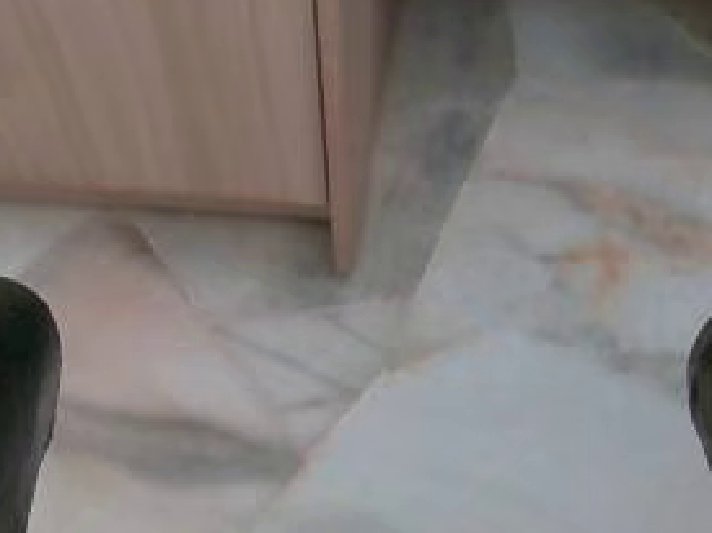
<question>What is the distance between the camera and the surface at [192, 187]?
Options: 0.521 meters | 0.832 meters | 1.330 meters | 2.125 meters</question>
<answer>0.832 meters</answer>
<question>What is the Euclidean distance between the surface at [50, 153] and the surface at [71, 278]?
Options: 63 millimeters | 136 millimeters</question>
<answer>136 millimeters</answer>
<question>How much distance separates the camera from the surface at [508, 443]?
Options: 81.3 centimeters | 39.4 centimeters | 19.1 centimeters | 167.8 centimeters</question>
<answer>81.3 centimeters</answer>
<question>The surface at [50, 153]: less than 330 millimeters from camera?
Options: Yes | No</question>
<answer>No</answer>
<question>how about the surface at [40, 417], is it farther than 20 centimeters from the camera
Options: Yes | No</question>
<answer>No</answer>
